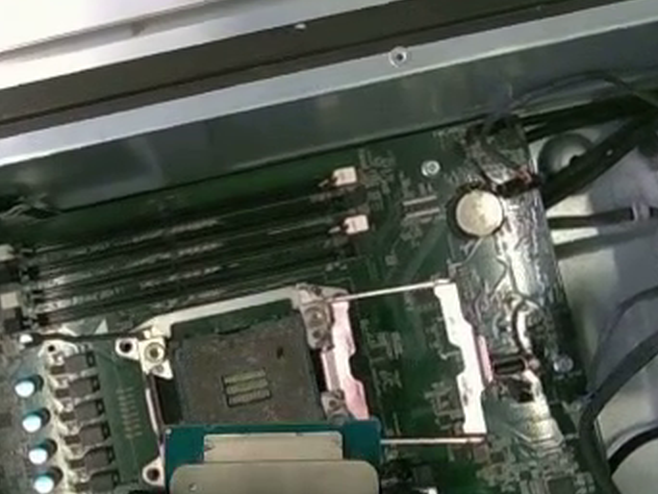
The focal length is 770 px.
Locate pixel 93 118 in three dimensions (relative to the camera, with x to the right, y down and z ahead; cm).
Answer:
(-5.7, -3.1, 18.0)

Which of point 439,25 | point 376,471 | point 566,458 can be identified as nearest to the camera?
point 376,471

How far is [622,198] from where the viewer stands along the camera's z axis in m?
0.367

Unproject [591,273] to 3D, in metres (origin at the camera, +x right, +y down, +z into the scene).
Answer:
(0.117, 0.012, 0.361)

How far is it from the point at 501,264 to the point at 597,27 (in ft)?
0.524

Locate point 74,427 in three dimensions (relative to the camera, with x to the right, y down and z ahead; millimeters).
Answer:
(-109, 78, 318)

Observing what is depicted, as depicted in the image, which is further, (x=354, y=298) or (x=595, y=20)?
(x=354, y=298)

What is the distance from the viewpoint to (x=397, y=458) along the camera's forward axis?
1.089ft

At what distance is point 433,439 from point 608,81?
0.163 m

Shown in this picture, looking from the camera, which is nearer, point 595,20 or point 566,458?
point 595,20

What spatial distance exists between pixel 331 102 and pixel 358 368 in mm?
130

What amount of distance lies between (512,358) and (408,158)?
9.5 cm

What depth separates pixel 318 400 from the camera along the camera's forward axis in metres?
0.327

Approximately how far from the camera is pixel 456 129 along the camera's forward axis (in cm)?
34.4

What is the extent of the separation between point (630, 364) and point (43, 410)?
23.4 centimetres

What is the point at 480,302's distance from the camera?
1.117 ft

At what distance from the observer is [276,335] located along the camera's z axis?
1.070 ft

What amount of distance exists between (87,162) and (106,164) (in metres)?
0.011

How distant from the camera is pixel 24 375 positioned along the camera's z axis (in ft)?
1.038

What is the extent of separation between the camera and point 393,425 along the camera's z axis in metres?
0.333

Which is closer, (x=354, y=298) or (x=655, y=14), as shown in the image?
(x=655, y=14)

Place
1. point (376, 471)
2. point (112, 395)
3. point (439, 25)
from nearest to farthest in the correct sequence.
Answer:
point (376, 471)
point (439, 25)
point (112, 395)

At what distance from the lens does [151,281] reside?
0.324 meters
